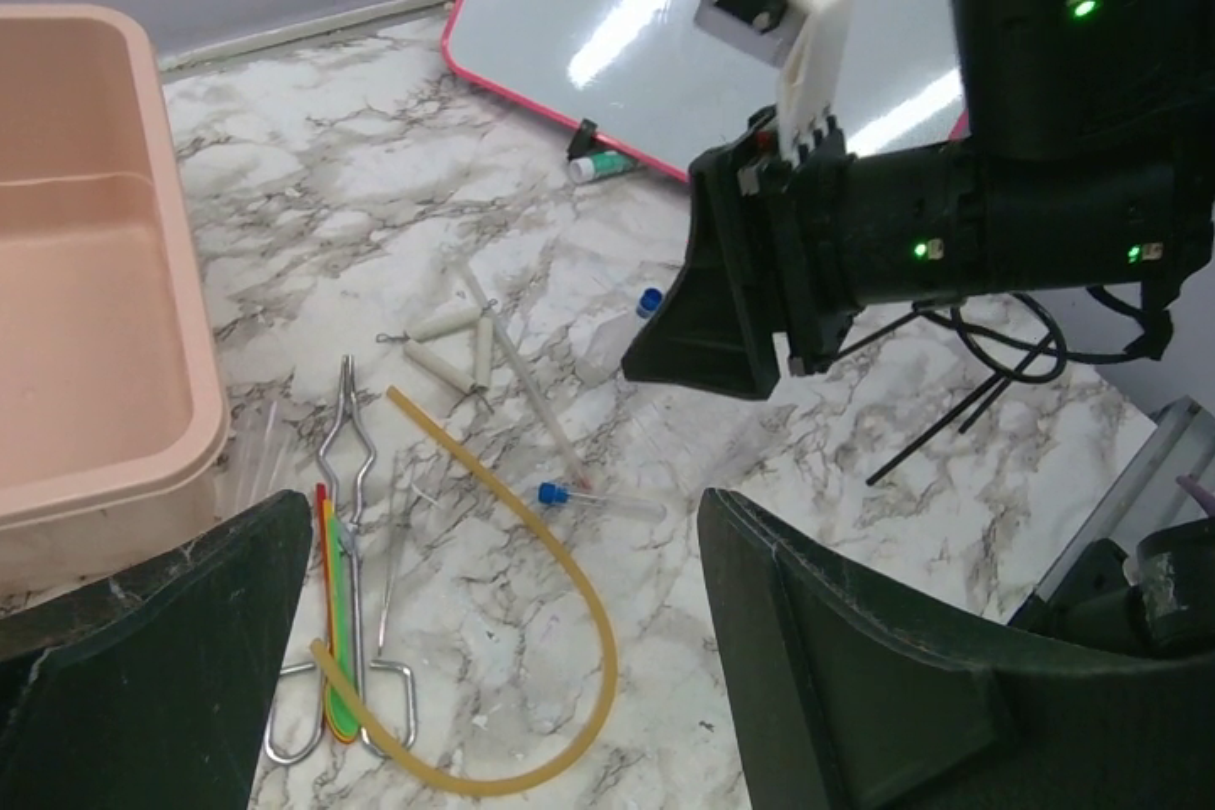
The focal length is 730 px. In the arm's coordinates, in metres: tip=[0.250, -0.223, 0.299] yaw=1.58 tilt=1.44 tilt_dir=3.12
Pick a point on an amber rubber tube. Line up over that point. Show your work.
Amber rubber tube: at (444, 777)
Where the gripper would land: (406, 733)
Gap right in the image ≈ 0.021 m
Gap up in the image ≈ -0.020 m
Image right, in the arm's axes = (cos(yaw), sin(yaw)) = (cos(1.58), sin(1.58)) = (-0.009, 1.000)
Image up, in the arm's axes = (-sin(yaw), cos(yaw)) = (-1.000, -0.009)
Move = gap right × image right + gap up × image up = 0.021 × (-0.009, 1.000) + (-0.020) × (-1.000, -0.009) = (0.020, 0.021) m
Target = tip + move = (0.250, -0.223) + (0.020, 0.021) = (0.270, -0.202) m
Length of the move = √(0.020² + 0.021²) = 0.029 m
Already lined up (within 0.02 m)? 0.029 ≥ 0.02, so no
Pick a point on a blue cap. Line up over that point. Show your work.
Blue cap: at (554, 493)
Where the gripper would land: (406, 733)
Gap right in the image ≈ 0.079 m
Gap up in the image ≈ 0.143 m
Image right, in the arm's axes = (cos(yaw), sin(yaw)) = (cos(1.58), sin(1.58)) = (-0.009, 1.000)
Image up, in the arm's axes = (-sin(yaw), cos(yaw)) = (-1.000, -0.009)
Move = gap right × image right + gap up × image up = 0.079 × (-0.009, 1.000) + 0.143 × (-1.000, -0.009) = (-0.144, 0.078) m
Target = tip + move = (0.250, -0.223) + (-0.144, 0.078) = (0.106, -0.145) m
Length of the move = √((-0.144)² + 0.078²) = 0.164 m
Already lined up (within 0.02 m)? 0.164 ≥ 0.02, so no
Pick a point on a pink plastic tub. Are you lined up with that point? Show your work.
Pink plastic tub: at (27, 414)
Where the gripper would land: (406, 733)
Gap right in the image ≈ -0.233 m
Gap up in the image ≈ 0.161 m
Image right, in the arm's axes = (cos(yaw), sin(yaw)) = (cos(1.58), sin(1.58)) = (-0.009, 1.000)
Image up, in the arm's axes = (-sin(yaw), cos(yaw)) = (-1.000, -0.009)
Move = gap right × image right + gap up × image up = -0.233 × (-0.009, 1.000) + 0.161 × (-1.000, -0.009) = (-0.159, -0.234) m
Target = tip + move = (0.250, -0.223) + (-0.159, -0.234) = (0.091, -0.457) m
Length of the move = √((-0.159)² + (-0.234)²) = 0.283 m
Lined up (within 0.02 m)? 0.283 ≥ 0.02, so no
